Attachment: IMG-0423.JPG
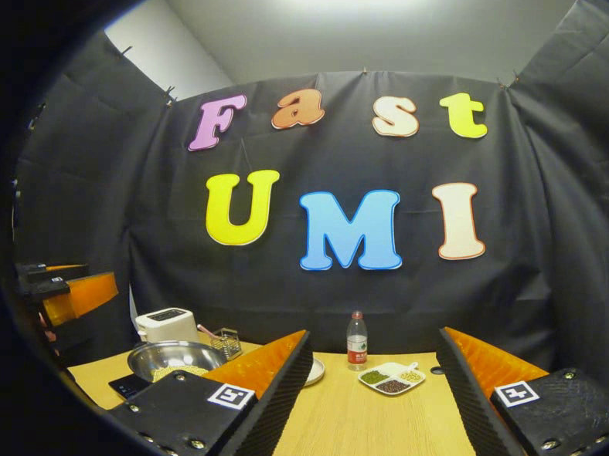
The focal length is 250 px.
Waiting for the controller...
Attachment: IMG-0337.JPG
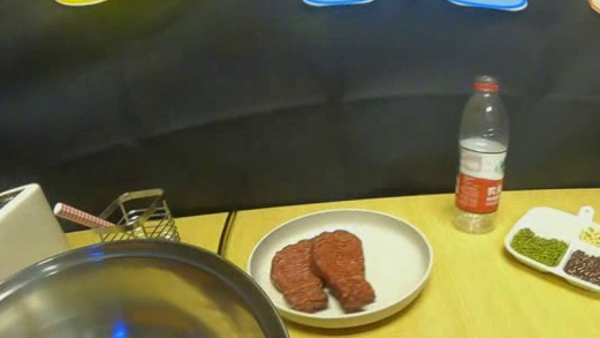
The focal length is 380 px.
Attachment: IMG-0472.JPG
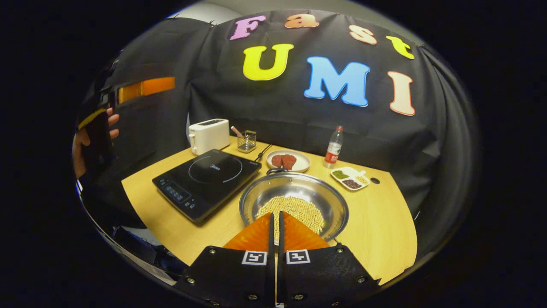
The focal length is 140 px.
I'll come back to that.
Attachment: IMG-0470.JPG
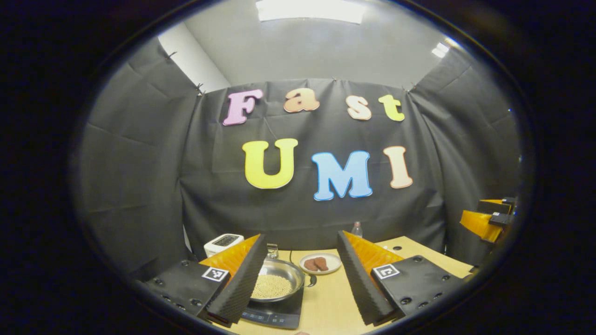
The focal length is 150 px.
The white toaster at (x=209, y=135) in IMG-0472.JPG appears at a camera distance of 58.1 cm.
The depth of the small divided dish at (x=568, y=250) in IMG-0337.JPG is 35.5 cm.
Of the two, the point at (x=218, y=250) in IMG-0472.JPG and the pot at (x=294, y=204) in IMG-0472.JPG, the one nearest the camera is the point at (x=218, y=250) in IMG-0472.JPG.
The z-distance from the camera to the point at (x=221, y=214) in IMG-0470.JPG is 83.8 cm.
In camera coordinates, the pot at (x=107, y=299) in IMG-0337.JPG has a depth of 21.4 cm.
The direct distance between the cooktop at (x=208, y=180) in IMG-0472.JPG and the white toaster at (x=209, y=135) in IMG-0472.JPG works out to 30.2 cm.
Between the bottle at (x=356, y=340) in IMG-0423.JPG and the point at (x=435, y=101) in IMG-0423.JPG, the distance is 105.6 cm.
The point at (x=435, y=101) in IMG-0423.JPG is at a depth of 79.1 cm.
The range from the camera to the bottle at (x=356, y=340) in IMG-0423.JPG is 63.5 cm.
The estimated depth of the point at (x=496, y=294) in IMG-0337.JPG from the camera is 32.6 cm.
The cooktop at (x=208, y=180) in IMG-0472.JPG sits 37.3 cm from the camera.
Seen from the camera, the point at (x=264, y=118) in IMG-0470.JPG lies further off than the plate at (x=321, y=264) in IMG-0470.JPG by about 38.7 cm.
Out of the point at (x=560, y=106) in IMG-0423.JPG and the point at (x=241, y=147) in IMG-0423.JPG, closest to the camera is the point at (x=560, y=106) in IMG-0423.JPG.
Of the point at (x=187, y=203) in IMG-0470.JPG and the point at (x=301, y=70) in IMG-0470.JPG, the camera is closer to the point at (x=187, y=203) in IMG-0470.JPG.
